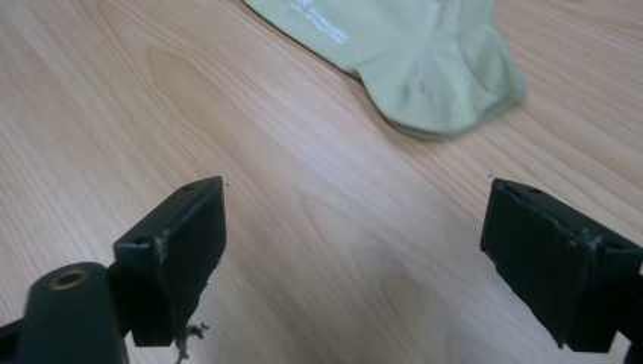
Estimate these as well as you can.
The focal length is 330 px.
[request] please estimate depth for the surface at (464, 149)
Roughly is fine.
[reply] about 6 in
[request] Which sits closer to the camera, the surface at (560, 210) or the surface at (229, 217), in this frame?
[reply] the surface at (560, 210)
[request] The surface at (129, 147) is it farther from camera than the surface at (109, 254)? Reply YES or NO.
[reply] YES
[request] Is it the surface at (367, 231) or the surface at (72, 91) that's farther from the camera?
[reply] the surface at (72, 91)
